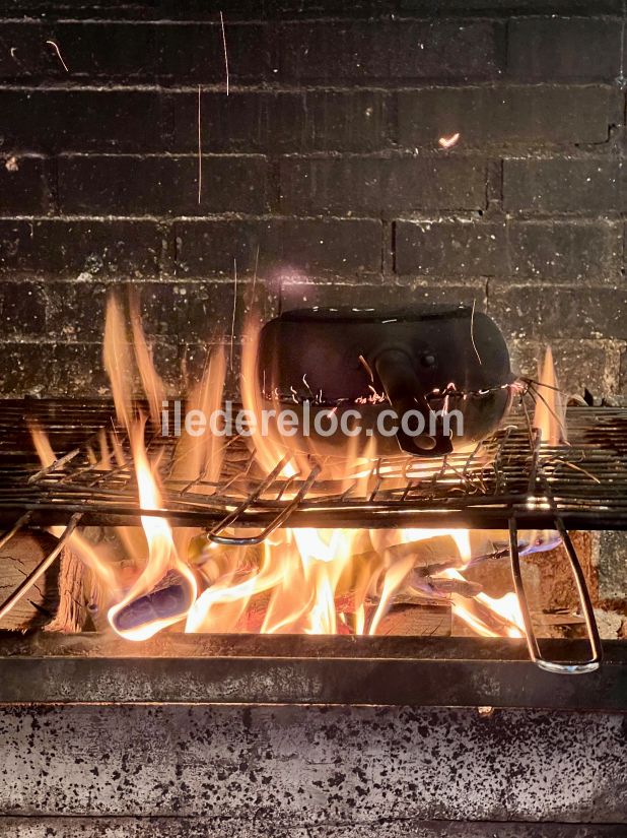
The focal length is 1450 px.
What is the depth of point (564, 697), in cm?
104.1
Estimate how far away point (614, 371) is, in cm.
160.8
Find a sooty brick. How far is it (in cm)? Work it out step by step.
Pixel: (389, 51)
Edge pixels: (281, 53), (500, 49)
Size in pixels = sqrt((500 - 281)^2 + (53 - 49)^2) = 219 px
True size: about 23.6 cm
Depth = focal length * true size / size in pixels = 1450 * 23.6 / 219 = 156.3 cm
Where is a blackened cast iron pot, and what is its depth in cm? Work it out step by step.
Pixel: (389, 371)
Edge pixels: (259, 363), (512, 381)
Size in pixels = sqrt((512 - 259)^2 + (381 - 363)^2) = 254 px
True size: about 21.3 cm
Depth = focal length * true size / size in pixels = 1450 * 21.3 / 254 = 121.6 cm
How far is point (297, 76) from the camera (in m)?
1.564
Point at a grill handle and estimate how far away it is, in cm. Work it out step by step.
Pixel: (582, 599)
Edge pixels: (513, 518), (578, 672)
Size in pixels = sqrt((578 - 513)^2 + (672 - 518)^2) = 167 px
True size: about 11.4 cm
Depth = focal length * true size / size in pixels = 1450 * 11.4 / 167 = 99.0 cm
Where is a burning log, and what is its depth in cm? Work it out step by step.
Pixel: (155, 604)
Edge pixels: (114, 627), (188, 585)
Size in pixels = sqrt((188 - 114)^2 + (627 - 585)^2) = 85 px
True size: about 6.9 cm
Depth = focal length * true size / size in pixels = 1450 * 6.9 / 85 = 117.7 cm
